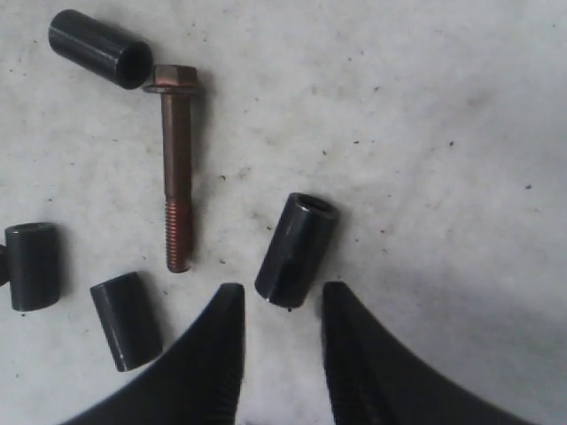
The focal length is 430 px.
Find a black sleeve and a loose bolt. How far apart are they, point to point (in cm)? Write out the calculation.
Black sleeve: pixel (297, 251), depth ≈ 13.3 cm
Loose bolt: pixel (177, 168), depth ≈ 15.0 cm
Gap across the image ≈ 4.9 cm
Depth gap = 15.0 - 13.3 = 1.7 cm
Distance = √(gap across the image² + depth gap²) = √(4.9² + 1.7²) = 5.2 cm
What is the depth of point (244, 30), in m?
0.145
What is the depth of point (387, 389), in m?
0.069
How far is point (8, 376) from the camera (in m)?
0.207
